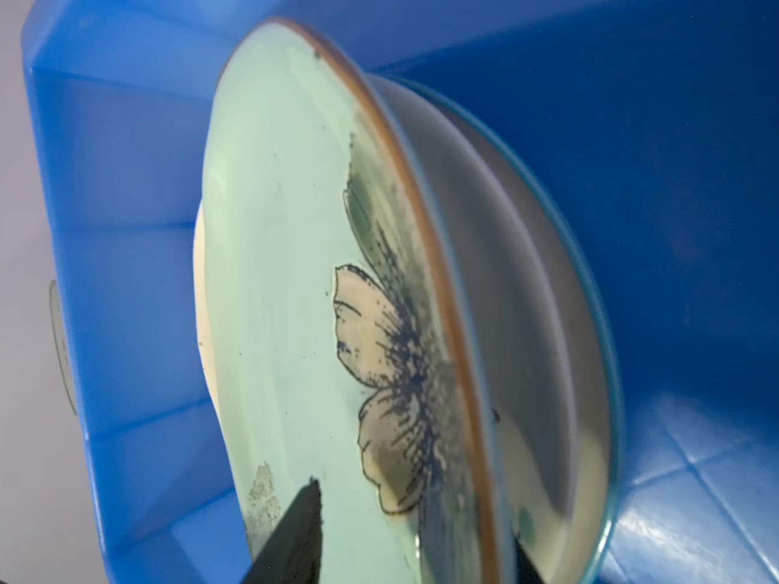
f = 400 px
gripper translation to the blue plastic bin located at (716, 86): 74 mm right, 83 mm up and 35 mm forward
gripper translation to the round pale green flower plate located at (350, 395): 9 mm left, 14 mm up and 20 mm forward
